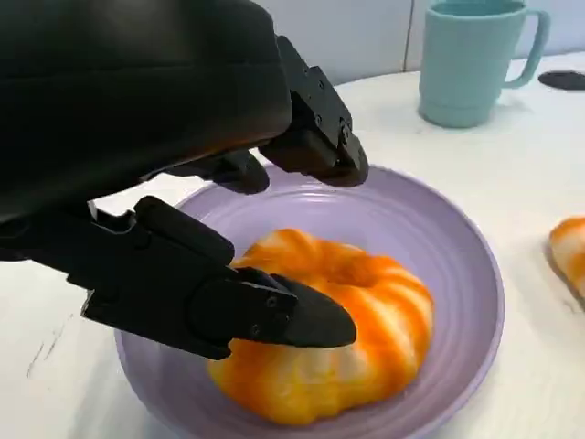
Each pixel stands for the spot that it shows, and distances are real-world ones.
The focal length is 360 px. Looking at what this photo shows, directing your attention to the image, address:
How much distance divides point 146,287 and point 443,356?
0.137 metres

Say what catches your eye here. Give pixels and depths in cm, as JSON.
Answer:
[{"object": "plate", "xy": [462, 265], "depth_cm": 19.4}, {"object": "bread", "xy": [366, 320], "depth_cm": 14.4}]

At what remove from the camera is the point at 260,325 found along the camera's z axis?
10.2cm

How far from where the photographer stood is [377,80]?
420mm

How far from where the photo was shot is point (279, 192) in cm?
26.3

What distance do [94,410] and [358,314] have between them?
132 millimetres

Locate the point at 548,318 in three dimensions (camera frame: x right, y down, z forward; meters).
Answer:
(0.128, 0.050, 0.181)

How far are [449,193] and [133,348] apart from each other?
0.222 metres

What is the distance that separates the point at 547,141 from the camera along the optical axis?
29.7 cm

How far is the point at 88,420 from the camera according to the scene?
6.45 inches

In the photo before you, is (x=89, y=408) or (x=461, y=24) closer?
(x=89, y=408)

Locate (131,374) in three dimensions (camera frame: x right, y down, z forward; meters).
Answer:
(-0.071, 0.066, 0.153)

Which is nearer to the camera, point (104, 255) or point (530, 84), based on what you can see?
point (104, 255)

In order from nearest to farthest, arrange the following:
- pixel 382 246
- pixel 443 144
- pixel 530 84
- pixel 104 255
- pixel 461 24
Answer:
pixel 104 255, pixel 382 246, pixel 461 24, pixel 443 144, pixel 530 84

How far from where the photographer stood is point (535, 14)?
0.269 meters

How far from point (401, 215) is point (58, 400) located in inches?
8.40

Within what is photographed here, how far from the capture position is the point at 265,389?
0.441ft

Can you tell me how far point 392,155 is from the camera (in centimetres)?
30.0
